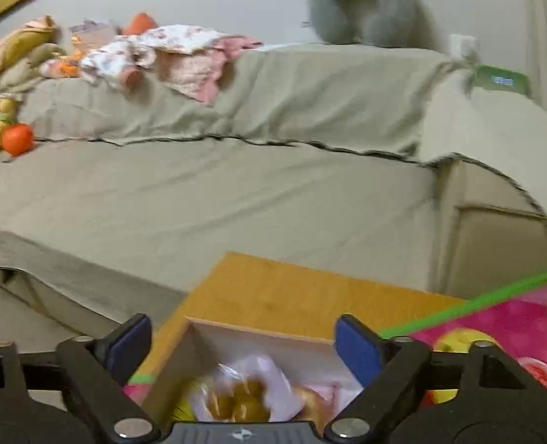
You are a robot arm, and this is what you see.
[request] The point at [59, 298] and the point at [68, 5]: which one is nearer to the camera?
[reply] point at [59, 298]
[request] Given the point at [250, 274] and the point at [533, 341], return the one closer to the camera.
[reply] point at [533, 341]
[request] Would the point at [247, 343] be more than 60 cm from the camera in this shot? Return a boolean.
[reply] false
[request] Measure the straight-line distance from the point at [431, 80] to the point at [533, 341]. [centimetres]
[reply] 70.8
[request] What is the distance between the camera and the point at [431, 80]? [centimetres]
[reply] 82.3
